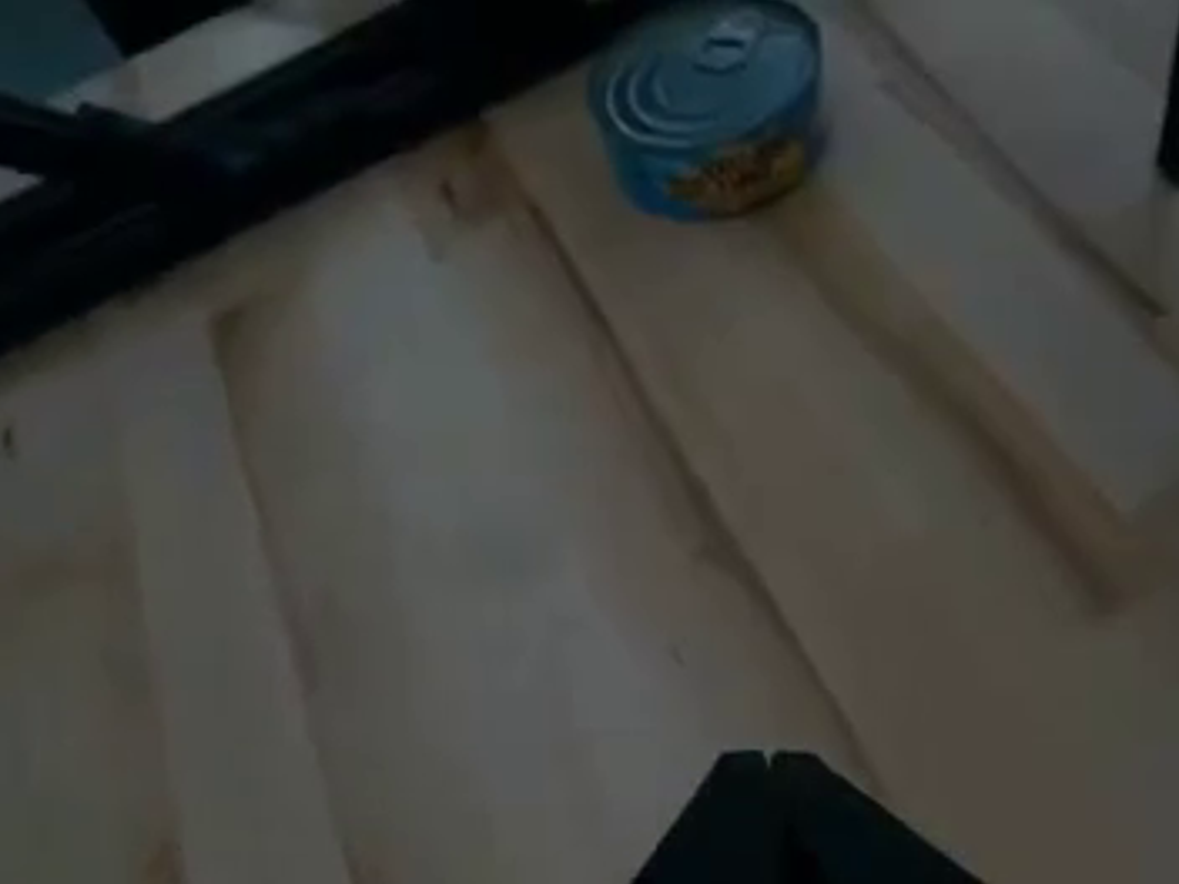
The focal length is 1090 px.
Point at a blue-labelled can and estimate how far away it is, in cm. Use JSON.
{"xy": [705, 88], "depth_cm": 38.3}
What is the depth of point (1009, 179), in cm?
37.2
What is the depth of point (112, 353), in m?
0.44
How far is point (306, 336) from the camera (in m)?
0.42
